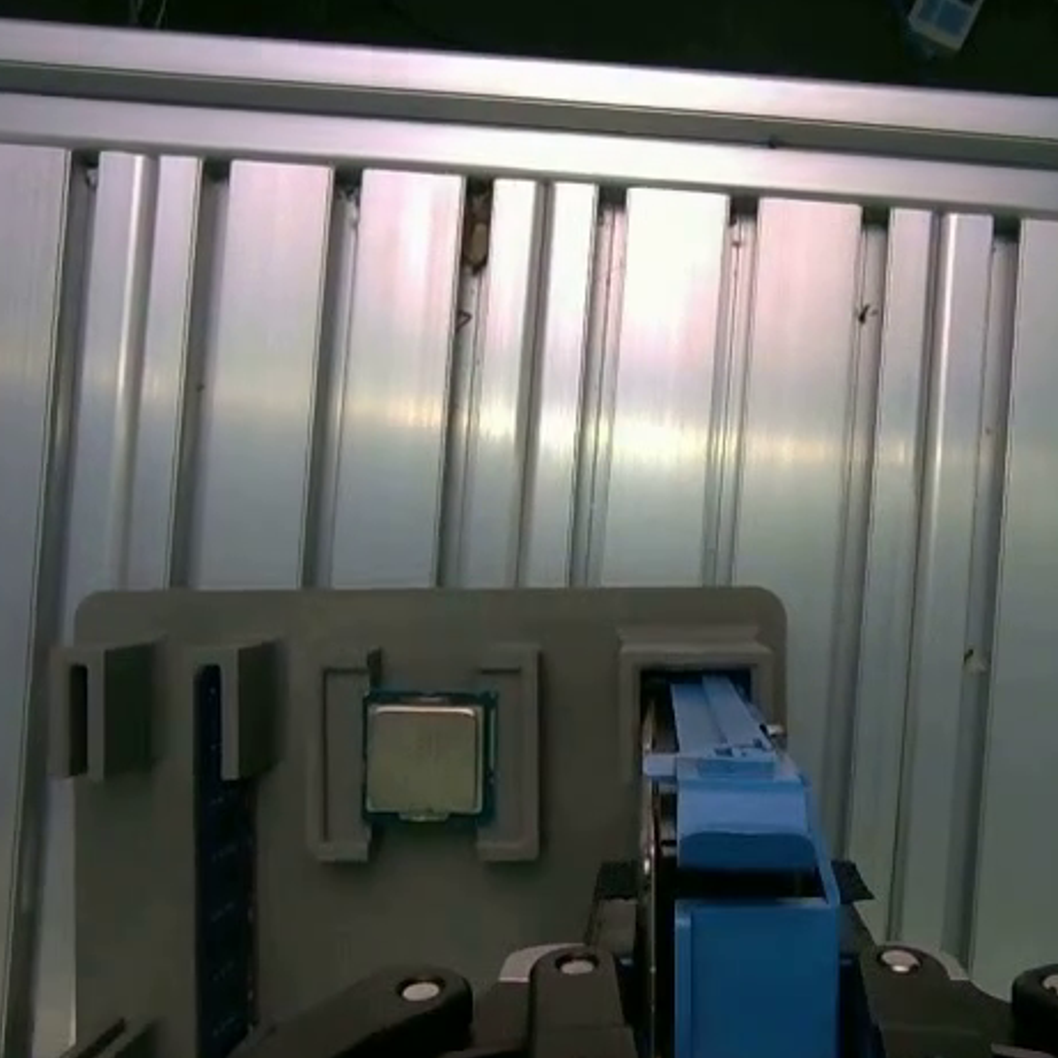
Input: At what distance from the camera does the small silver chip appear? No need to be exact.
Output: Looks like 10 inches.
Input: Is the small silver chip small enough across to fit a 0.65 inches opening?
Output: No.
